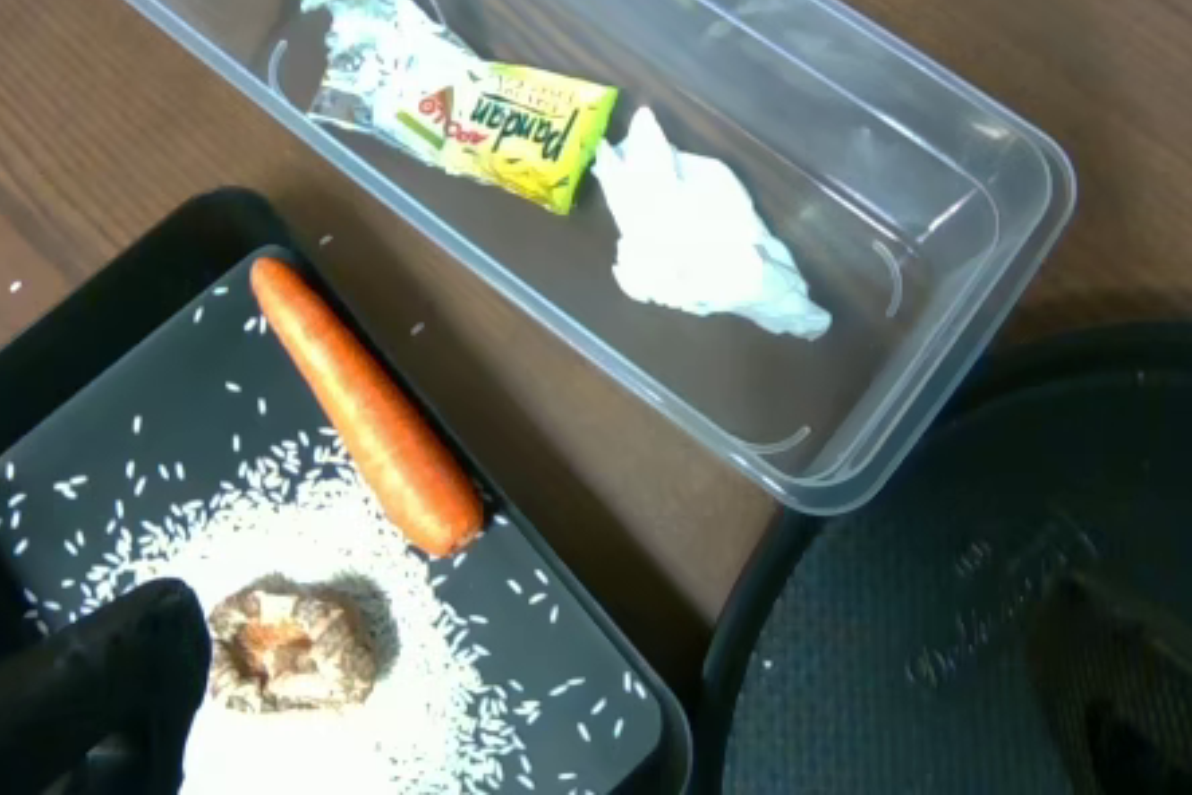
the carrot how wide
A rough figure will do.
I'd say 25 mm.
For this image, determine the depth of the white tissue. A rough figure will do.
About 315 mm.
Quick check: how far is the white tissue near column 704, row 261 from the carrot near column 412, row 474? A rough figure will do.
About 129 mm apart.
